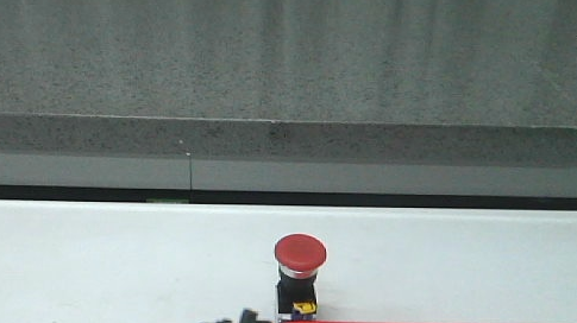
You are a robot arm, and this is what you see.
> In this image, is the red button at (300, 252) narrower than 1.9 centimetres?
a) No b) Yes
a) No
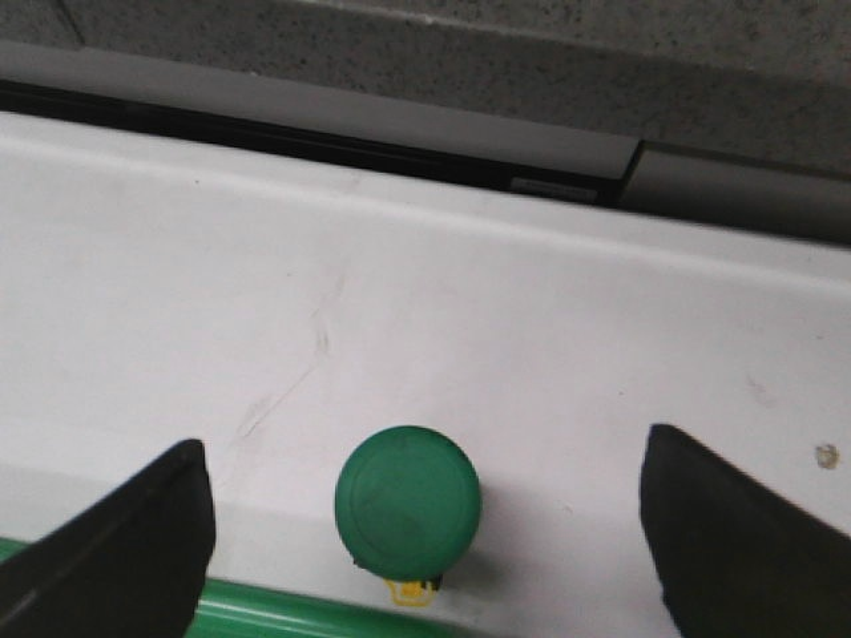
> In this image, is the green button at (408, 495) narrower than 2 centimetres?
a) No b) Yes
a) No
